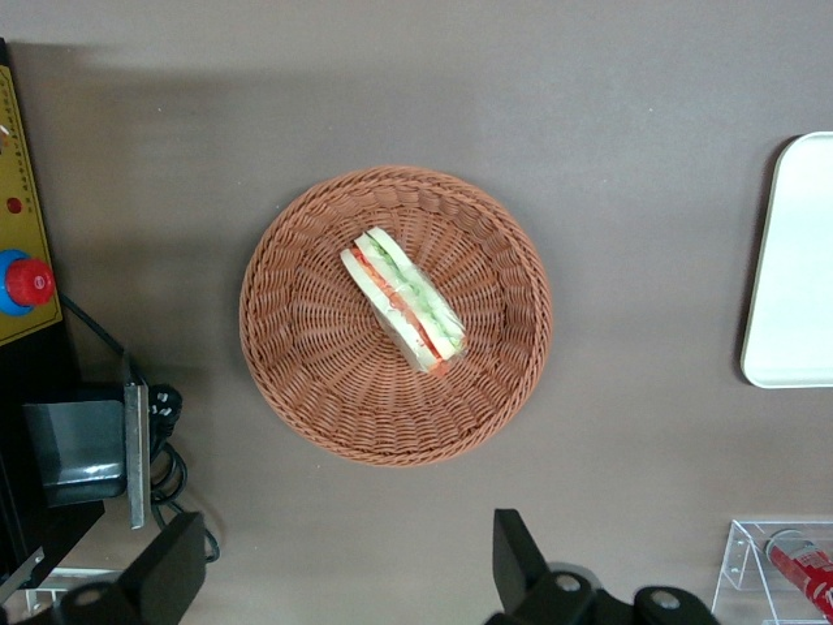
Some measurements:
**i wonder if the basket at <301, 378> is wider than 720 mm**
No.

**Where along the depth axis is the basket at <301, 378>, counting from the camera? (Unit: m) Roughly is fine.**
0.52 m.

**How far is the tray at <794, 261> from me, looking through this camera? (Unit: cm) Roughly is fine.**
52 cm.

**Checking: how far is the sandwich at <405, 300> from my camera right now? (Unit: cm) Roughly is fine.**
42 cm.

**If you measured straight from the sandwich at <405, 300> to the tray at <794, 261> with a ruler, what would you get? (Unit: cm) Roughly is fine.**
41 cm.

